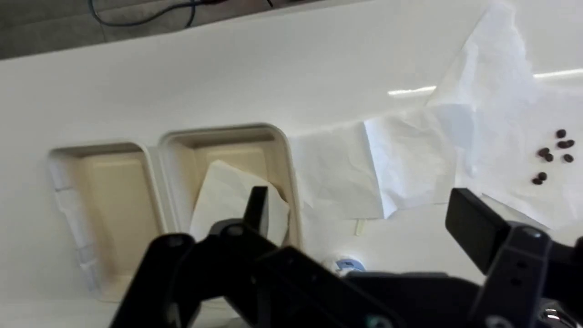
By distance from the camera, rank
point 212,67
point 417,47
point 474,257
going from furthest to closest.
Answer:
point 212,67 > point 417,47 > point 474,257

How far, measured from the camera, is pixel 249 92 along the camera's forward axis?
0.39m

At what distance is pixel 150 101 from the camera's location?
0.40m

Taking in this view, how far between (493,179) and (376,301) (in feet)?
1.25

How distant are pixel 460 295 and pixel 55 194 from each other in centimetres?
50.2

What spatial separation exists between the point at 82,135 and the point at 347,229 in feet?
1.18

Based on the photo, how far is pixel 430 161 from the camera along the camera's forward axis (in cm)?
39.0

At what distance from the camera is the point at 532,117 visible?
365mm

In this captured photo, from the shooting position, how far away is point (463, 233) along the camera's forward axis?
144 mm

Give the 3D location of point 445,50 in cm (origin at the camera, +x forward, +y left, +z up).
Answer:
(35.4, -16.1, 12.1)

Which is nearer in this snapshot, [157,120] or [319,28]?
[319,28]

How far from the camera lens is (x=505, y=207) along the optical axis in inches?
15.67

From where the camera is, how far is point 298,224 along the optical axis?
0.39 meters

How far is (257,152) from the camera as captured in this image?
403mm

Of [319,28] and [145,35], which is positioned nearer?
[319,28]

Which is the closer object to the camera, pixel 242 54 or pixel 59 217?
pixel 242 54

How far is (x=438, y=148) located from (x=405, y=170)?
0.04 m

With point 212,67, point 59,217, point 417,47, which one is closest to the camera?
point 417,47

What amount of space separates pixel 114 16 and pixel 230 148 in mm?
1115

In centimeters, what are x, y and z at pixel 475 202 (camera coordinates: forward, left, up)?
(13.8, -7.5, -1.5)

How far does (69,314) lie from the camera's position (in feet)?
1.73

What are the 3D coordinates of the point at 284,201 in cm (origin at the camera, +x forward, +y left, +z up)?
(40.5, 1.1, -4.4)

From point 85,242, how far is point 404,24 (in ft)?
1.62
